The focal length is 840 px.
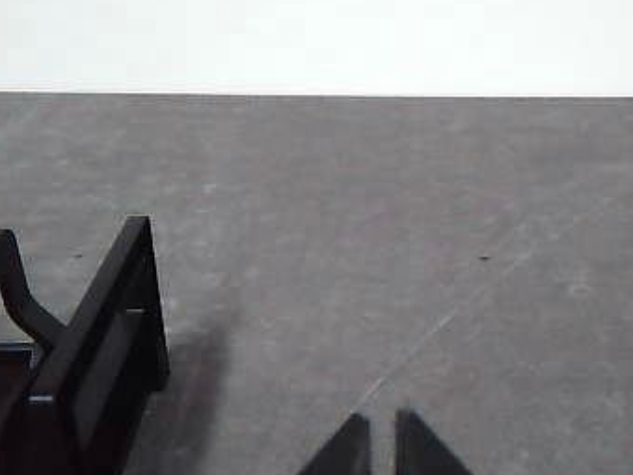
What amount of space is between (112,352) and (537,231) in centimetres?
27.0

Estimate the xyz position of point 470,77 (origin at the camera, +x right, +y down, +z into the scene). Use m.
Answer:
(0.130, -0.136, 0.706)

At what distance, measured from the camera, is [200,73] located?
2.366ft

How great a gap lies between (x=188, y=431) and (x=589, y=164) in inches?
14.20

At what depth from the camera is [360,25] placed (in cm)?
69.3

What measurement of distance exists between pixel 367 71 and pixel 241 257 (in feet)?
0.979

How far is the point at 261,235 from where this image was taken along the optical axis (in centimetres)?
49.0

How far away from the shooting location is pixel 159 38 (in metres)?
0.710

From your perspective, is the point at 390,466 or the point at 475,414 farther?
the point at 475,414

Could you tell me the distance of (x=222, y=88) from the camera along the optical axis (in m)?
0.726

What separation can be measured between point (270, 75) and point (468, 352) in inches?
15.81

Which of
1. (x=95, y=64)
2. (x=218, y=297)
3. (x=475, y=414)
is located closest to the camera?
(x=475, y=414)

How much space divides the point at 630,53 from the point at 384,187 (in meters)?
0.284

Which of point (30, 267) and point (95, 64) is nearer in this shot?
point (30, 267)

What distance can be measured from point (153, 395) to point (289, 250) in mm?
136

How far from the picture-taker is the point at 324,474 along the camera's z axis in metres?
0.099

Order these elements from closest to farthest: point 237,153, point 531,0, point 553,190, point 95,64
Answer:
point 553,190, point 237,153, point 531,0, point 95,64

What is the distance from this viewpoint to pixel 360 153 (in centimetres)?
60.1

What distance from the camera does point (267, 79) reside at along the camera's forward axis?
0.719 m

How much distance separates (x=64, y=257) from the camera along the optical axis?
47.2 centimetres

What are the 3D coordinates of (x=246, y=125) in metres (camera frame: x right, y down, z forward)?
(-0.054, -0.087, 0.657)

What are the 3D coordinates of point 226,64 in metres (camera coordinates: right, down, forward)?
(-0.076, -0.146, 0.716)

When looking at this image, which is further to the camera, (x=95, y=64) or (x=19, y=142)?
(x=95, y=64)
